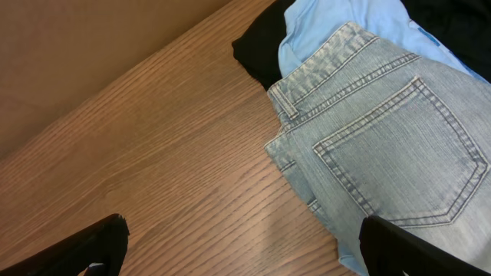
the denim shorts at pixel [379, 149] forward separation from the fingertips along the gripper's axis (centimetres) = 15.6
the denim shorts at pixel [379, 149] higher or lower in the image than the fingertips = higher
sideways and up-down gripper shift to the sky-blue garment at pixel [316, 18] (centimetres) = 9.1 to the right / 7.8 up
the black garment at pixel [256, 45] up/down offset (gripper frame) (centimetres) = 4.4 up
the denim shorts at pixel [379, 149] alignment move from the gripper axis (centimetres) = 13.9 to the right / 4.6 down
